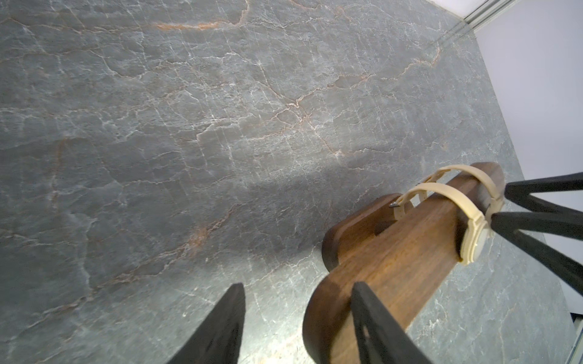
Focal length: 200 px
[INFO] farther from viewpoint pixel <502, 141> vs pixel <468, 198>: Pixel <502, 141>.
[INFO] sensor-to-pixel <298, 47> distance: 236 mm.
[INFO] pixel <169, 96> distance to camera: 163 mm.
[INFO] pixel <169, 93> to pixel <169, 96> dist: 3 mm.
[INFO] camera range gap pixel <213, 77> over pixel <128, 164>: 41 mm.
[INFO] pixel <169, 93> depth from viewpoint: 164 mm.
[INFO] Euclidean pixel <213, 77>–pixel <502, 141>: 613 mm.
